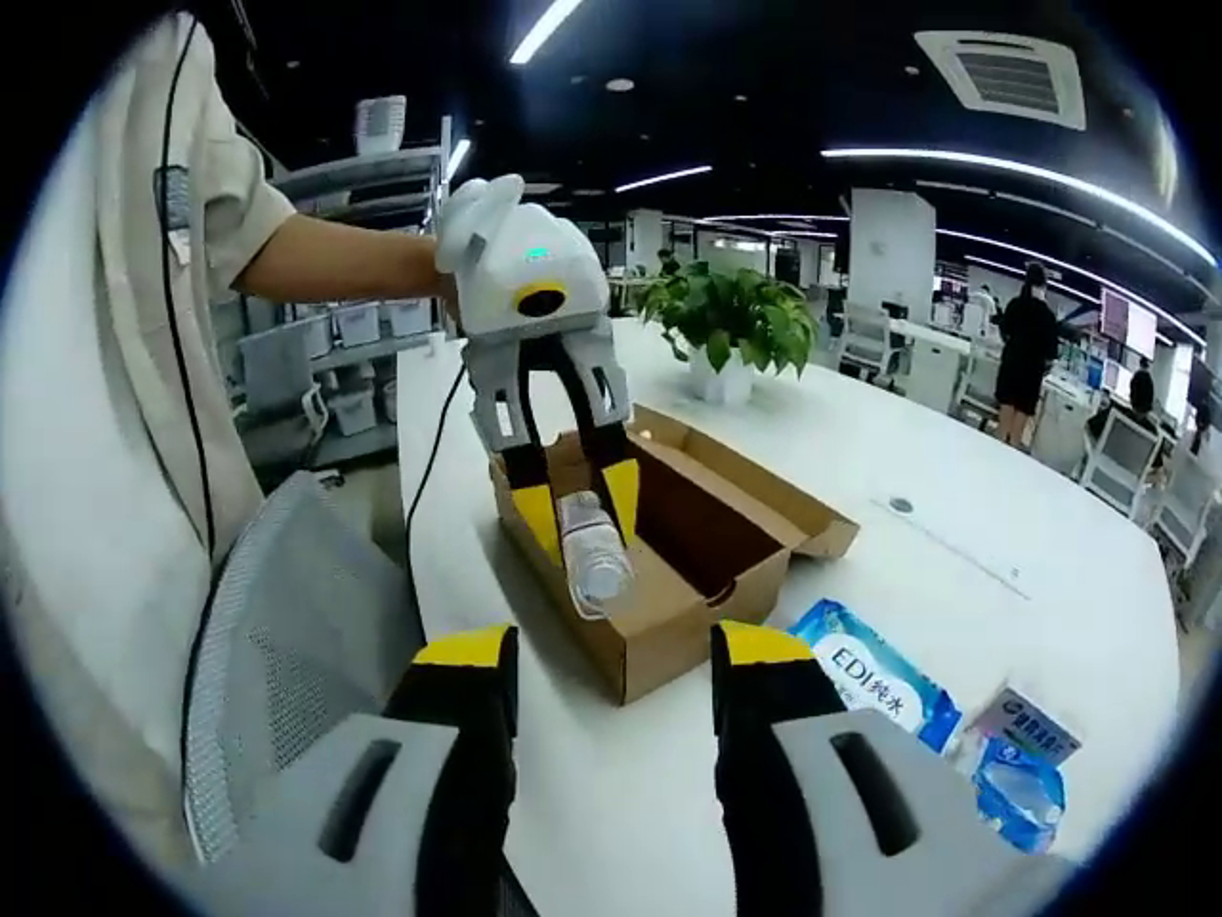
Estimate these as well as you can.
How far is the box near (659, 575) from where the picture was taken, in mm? 384 millimetres
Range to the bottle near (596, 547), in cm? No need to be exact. 17 centimetres
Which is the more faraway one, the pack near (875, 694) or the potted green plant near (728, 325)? The potted green plant
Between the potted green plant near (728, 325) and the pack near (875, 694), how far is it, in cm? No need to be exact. 65 centimetres
